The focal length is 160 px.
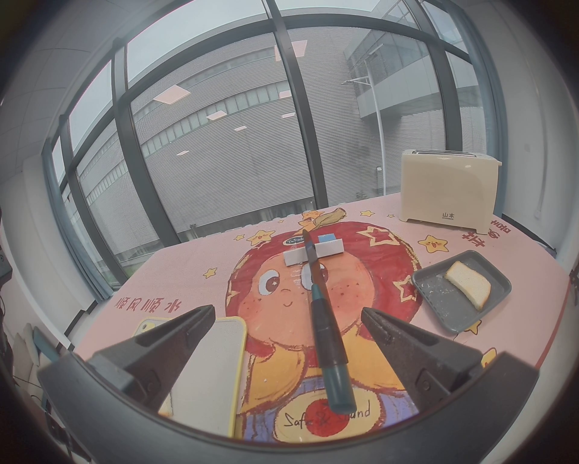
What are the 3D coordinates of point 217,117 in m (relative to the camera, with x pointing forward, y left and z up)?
(0.933, 0.521, 0.849)

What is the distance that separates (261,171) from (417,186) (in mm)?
1056

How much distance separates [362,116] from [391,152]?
362 millimetres

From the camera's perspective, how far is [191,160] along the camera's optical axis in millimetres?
1063

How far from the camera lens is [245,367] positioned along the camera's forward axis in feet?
0.499

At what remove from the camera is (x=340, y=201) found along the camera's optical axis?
1187 millimetres

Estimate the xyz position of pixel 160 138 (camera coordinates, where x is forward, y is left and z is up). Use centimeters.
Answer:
(94.9, 106.2, 78.7)

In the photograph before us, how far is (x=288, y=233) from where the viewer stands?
430mm

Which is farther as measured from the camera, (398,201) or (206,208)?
(206,208)

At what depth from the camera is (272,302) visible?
0.782 feet

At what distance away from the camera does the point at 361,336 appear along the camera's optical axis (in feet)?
0.514

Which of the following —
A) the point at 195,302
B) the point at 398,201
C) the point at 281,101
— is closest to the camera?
the point at 195,302

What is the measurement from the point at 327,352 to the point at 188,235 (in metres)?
1.595

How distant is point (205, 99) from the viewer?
0.855m

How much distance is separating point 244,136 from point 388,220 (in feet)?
3.612

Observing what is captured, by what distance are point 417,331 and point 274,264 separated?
0.288 meters

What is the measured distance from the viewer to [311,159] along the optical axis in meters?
0.990

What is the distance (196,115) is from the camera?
0.905 metres

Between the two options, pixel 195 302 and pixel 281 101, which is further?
pixel 281 101

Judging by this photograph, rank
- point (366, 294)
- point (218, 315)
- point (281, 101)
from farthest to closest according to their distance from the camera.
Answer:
point (281, 101), point (218, 315), point (366, 294)

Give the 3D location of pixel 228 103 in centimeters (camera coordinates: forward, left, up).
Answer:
(88.9, 43.3, 93.9)

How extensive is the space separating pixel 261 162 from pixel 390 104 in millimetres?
1109

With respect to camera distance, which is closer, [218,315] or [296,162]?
[218,315]
